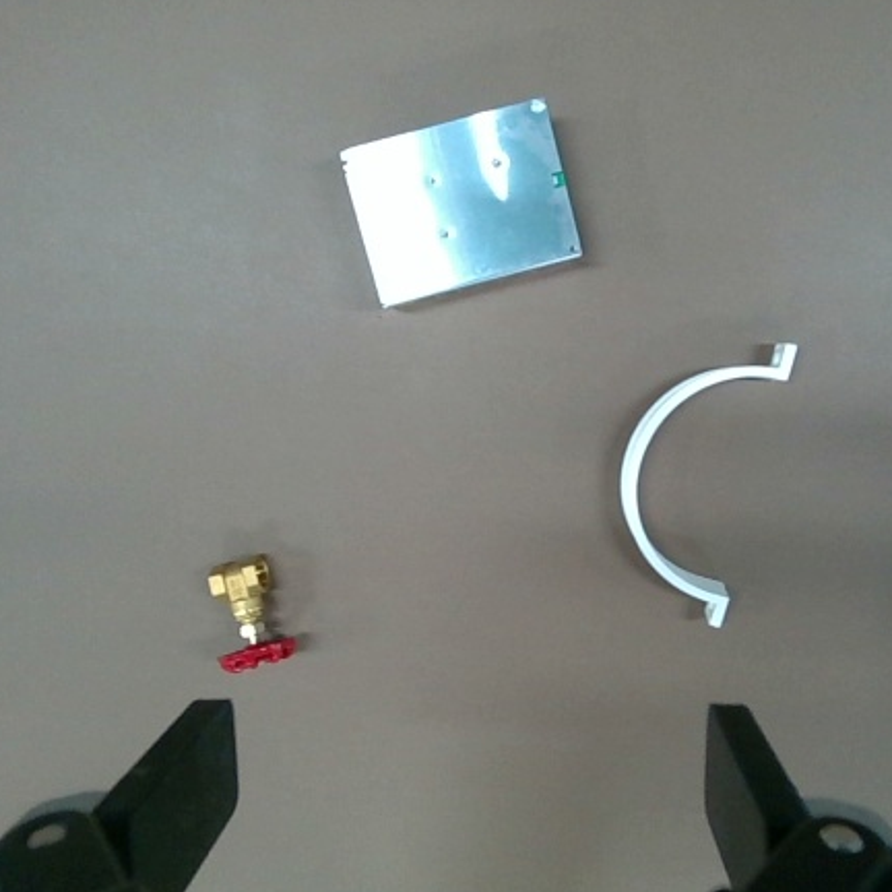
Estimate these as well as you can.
How far ahead of your fingertips is the white curved clip near (694, 585), counting only the way the gripper faces?
=> The white curved clip near (694, 585) is 379 millimeters ahead.
Which direction and how far sideways to align the fingertips with the white curved clip near (694, 585)?
=> Around 129 millimeters to the right.
